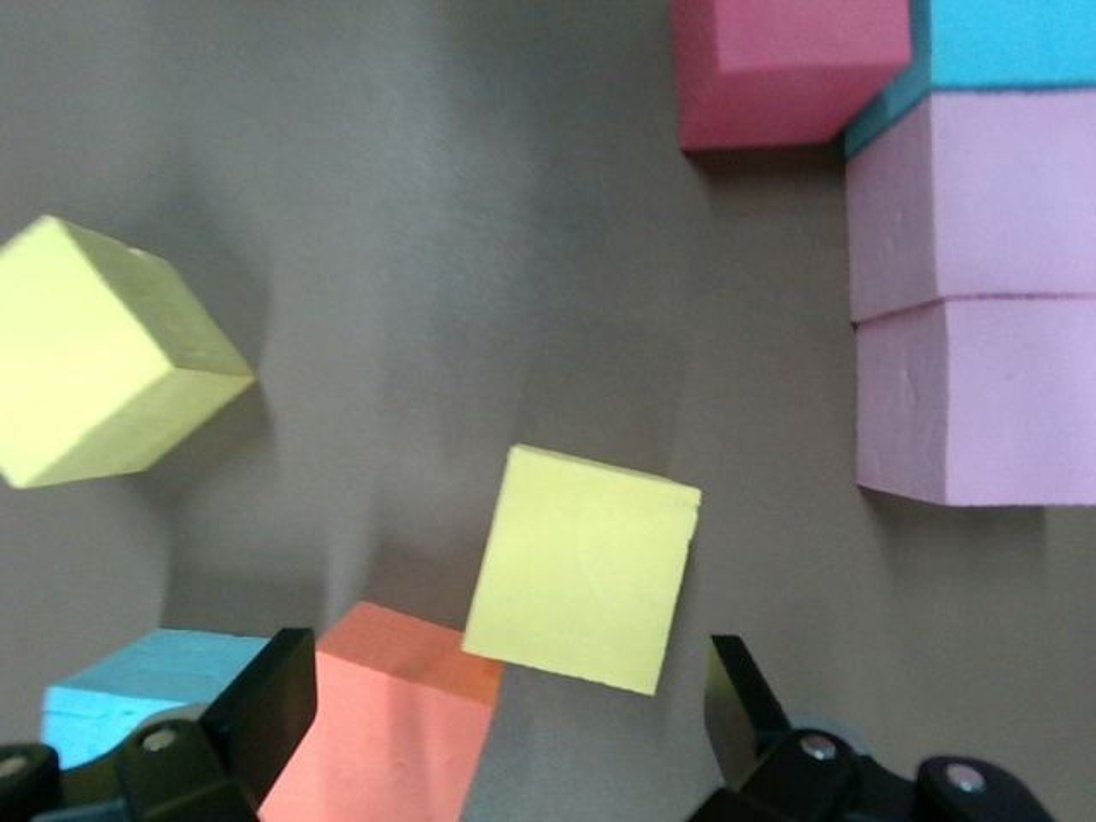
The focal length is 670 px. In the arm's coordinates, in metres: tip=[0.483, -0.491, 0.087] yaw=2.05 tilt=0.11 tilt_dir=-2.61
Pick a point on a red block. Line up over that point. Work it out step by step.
Red block: pixel (774, 72)
Going straight down, the gripper lands at: (519, 628)
Offset right in the picture ≈ 0.084 m
Offset up in the picture ≈ 0.170 m
Picture right, in the arm's axes = (cos(yaw), sin(yaw)) = (cos(2.05), sin(2.05)) = (-0.461, 0.887)
Picture up, in the arm's axes = (-sin(yaw), cos(yaw)) = (-0.887, -0.461)
Move = offset right × picture right + offset up × picture up = 0.084 × (-0.461, 0.887) + 0.170 × (-0.887, -0.461) = (-0.190, -0.004) m
Target = tip + move = (0.483, -0.491) + (-0.190, -0.004) = (0.293, -0.495) m
Distance to move = √((-0.190)² + (-0.004)²) = 0.190 m
Lined up already (within 0.02 m)? 0.190 ≥ 0.02, so no
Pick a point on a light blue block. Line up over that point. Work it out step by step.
Light blue block: pixel (173, 668)
Going straight down, the gripper lands at: (519, 628)
Offset right in the picture ≈ -0.117 m
Offset up in the picture ≈ -0.018 m
Picture right, in the arm's axes = (cos(yaw), sin(yaw)) = (cos(2.05), sin(2.05)) = (-0.461, 0.887)
Picture up, in the arm's axes = (-sin(yaw), cos(yaw)) = (-0.887, -0.461)
Move = offset right × picture right + offset up × picture up = -0.117 × (-0.461, 0.887) + (-0.018) × (-0.887, -0.461) = (0.070, -0.095) m
Target = tip + move = (0.483, -0.491) + (0.070, -0.095) = (0.553, -0.586) m
Distance to move = √(0.070² + (-0.095)²) = 0.118 m
Lined up already (within 0.02 m)? 0.118 ≥ 0.02, so no
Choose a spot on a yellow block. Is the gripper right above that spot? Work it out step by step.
Yellow block: pixel (588, 547)
Going straight down, the gripper lands at: (519, 628)
Offset right in the picture ≈ 0.021 m
Offset up in the picture ≈ 0.024 m
Picture right, in the arm's axes = (cos(yaw), sin(yaw)) = (cos(2.05), sin(2.05)) = (-0.461, 0.887)
Picture up, in the arm's axes = (-sin(yaw), cos(yaw)) = (-0.887, -0.461)
Move = offset right × picture right + offset up × picture up = 0.021 × (-0.461, 0.887) + 0.024 × (-0.887, -0.461) = (-0.031, 0.008) m
Target = tip + move = (0.483, -0.491) + (-0.031, 0.008) = (0.452, -0.483) m
Distance to move = √((-0.031)² + 0.008²) = 0.032 m
Lined up (within 0.02 m)? 0.032 ≥ 0.02, so no
